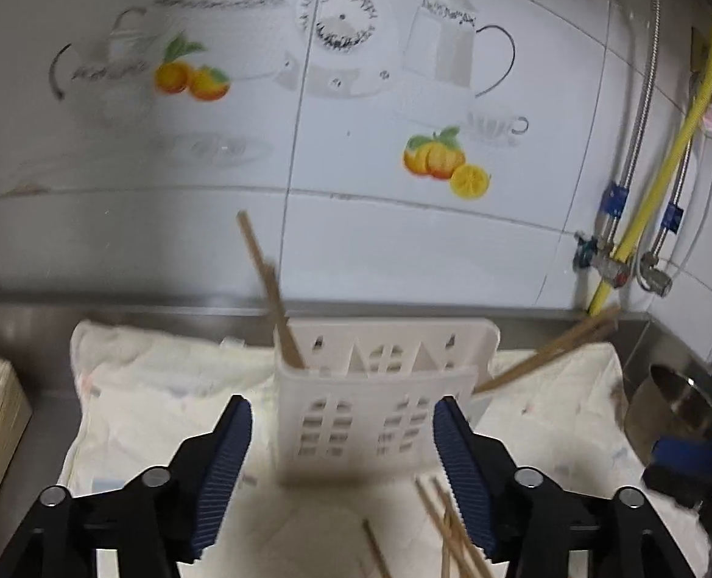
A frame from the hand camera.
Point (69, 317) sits 29 centimeters from the camera.
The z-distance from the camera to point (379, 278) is 39 centimeters.
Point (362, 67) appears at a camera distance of 28 centimeters.
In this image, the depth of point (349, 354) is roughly 31 centimeters.
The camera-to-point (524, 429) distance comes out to 41 centimeters.
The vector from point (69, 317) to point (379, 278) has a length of 32 centimeters.
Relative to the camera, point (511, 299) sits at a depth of 45 centimeters.
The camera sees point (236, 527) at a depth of 25 centimeters.
